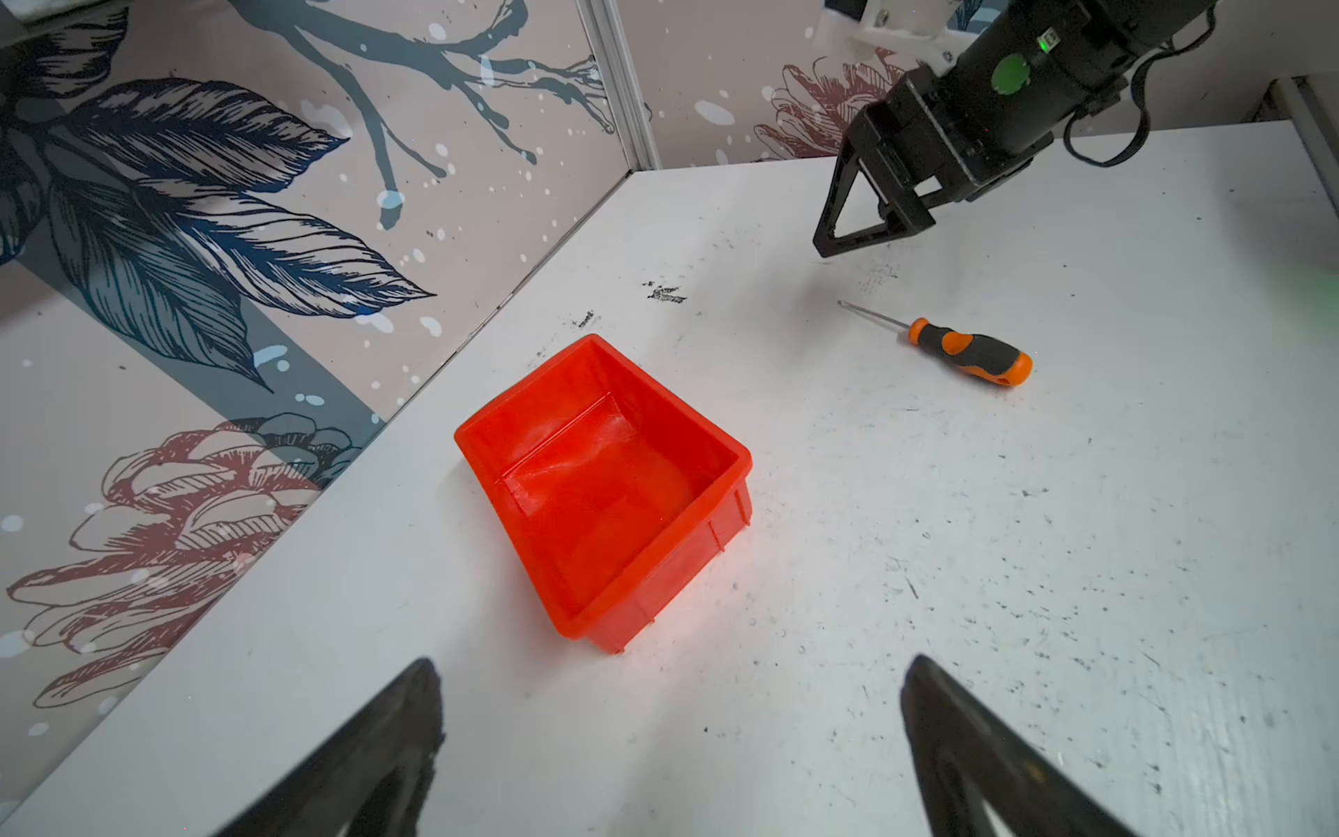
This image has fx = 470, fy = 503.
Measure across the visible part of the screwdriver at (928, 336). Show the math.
Actual span ≈ 15.0 cm
Edge pixels: (839, 304), (1030, 373)
Span in the image = √((1030 − 839)² + (373 − 304)²) = 203 px
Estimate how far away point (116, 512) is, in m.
0.377
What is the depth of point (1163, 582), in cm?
22.3
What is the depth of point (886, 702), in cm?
22.5
